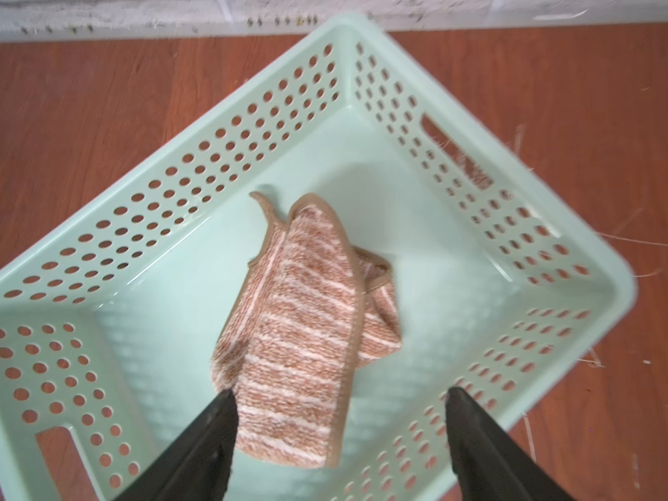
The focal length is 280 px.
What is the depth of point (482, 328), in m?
0.23
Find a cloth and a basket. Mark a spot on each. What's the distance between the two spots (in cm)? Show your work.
Cloth: at (312, 320), depth ~ 19.9 cm
Basket: at (89, 329), depth ~ 24.8 cm
Gap in the image plane ~ 20.5 cm
Depth gap = 24.8 - 19.9 = 4.9 cm
Total distance = sqrt(gap in the image plane**2 + depth gap**2) = sqrt(20.5**2 + 4.9**2) = 21.1 cm
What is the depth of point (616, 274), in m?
0.15
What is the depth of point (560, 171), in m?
0.26
